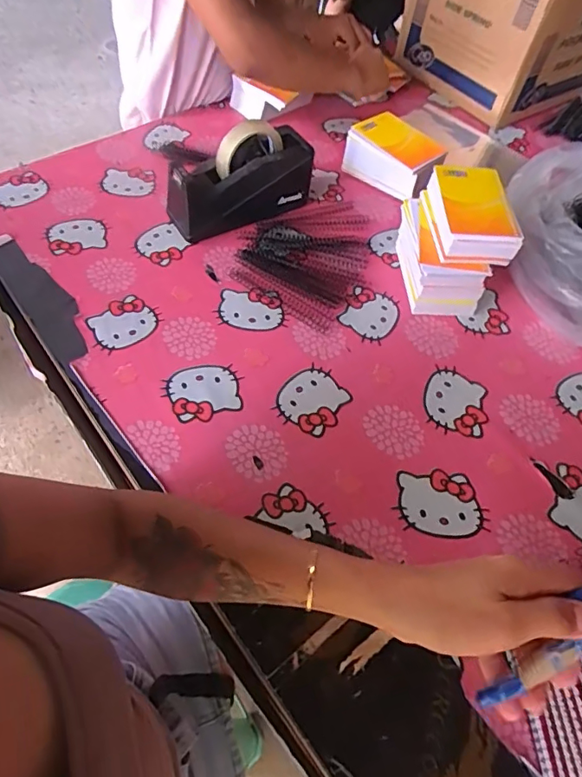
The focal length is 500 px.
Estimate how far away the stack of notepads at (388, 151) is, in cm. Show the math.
Opposite edges: (348, 131), (430, 176)
Physical size: about 14.8 cm
Size in pixels = sqrt((430 - 348)^2 + (176 - 131)^2) = 94 px
Depth = focal length * physical size / size in pixels = 500 * 14.8 / 94 = 78.7 cm
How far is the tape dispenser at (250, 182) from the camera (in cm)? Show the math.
Opposite edges: (166, 208), (313, 149)
Physical size: about 22.0 cm
Size in pixels = sqrt((313 - 166)^2 + (208 - 149)^2) = 158 px
Depth = focal length * physical size / size in pixels = 500 * 22.0 / 158 = 69.6 cm
